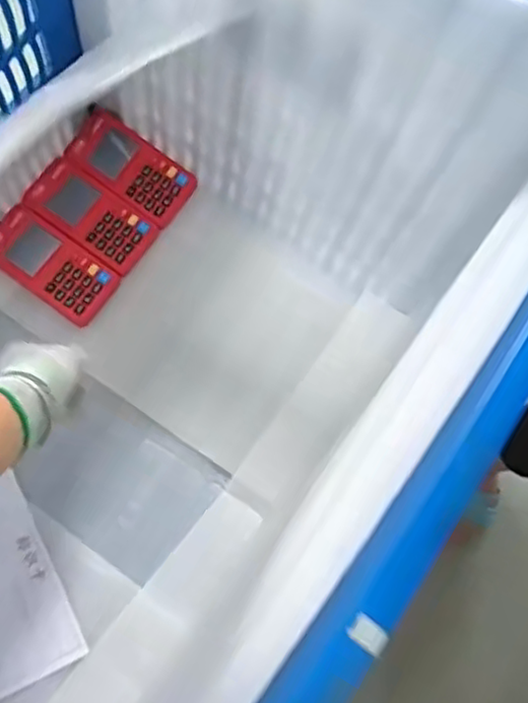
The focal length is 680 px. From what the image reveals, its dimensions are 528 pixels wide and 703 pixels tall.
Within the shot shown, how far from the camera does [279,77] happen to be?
0.560 metres

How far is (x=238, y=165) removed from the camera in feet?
2.352

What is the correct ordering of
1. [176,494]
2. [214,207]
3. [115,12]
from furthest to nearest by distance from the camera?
[214,207] → [176,494] → [115,12]

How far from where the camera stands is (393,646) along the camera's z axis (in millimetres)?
1133

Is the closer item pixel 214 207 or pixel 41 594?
pixel 41 594

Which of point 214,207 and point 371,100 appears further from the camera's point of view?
point 214,207

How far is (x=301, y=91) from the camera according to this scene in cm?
56.0

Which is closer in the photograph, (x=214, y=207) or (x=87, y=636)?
(x=87, y=636)

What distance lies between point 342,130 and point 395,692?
3.004 ft

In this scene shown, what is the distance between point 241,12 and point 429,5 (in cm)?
14.2

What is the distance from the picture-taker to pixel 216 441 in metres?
0.698

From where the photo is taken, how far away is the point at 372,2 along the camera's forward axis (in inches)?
17.92

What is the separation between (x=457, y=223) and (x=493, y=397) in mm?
284

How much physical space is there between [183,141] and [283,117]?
18.0 centimetres

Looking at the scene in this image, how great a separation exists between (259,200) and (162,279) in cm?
13.2

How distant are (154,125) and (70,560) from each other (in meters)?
0.465

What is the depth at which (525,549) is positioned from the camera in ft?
3.563

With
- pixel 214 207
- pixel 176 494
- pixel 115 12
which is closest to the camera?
pixel 115 12

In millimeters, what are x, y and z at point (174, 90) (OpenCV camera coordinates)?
(-88, -248, 675)

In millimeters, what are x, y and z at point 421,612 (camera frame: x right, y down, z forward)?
(264, 440, 1142)

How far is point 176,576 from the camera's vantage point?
0.651 metres

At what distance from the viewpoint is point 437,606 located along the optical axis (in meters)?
1.140

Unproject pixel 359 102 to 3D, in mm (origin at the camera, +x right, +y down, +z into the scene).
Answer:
(69, -183, 534)
